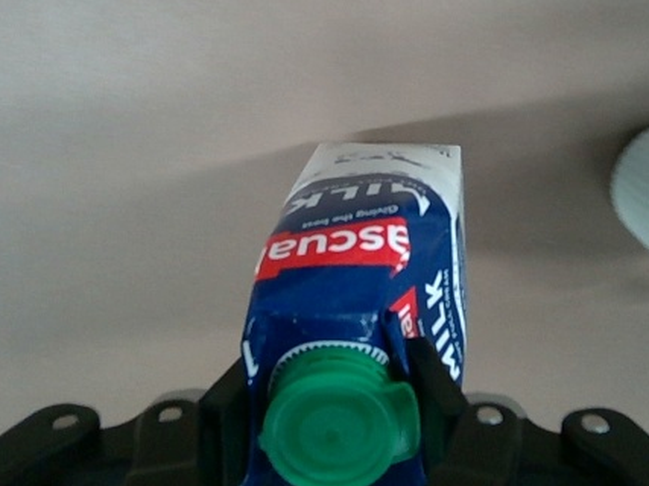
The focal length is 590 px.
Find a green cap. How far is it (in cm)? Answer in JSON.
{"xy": [339, 422], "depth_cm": 12.8}
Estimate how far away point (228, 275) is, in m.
0.366
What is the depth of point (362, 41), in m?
0.329
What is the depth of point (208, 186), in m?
0.352
